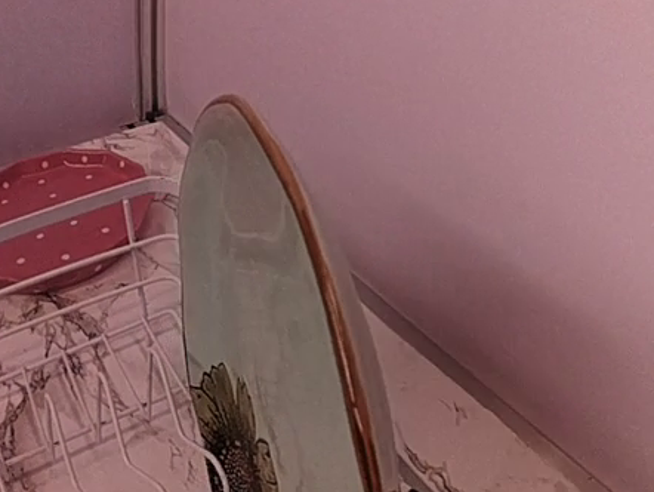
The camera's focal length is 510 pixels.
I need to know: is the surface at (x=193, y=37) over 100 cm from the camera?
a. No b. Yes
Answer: a
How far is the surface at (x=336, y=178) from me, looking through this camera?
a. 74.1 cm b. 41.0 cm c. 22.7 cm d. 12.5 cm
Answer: b
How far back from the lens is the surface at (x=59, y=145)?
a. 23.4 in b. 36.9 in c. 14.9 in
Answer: a
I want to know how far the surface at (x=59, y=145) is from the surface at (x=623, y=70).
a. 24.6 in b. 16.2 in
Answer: a
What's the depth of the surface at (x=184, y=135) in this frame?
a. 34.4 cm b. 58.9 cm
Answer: b
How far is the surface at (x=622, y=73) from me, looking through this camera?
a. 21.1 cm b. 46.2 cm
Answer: a
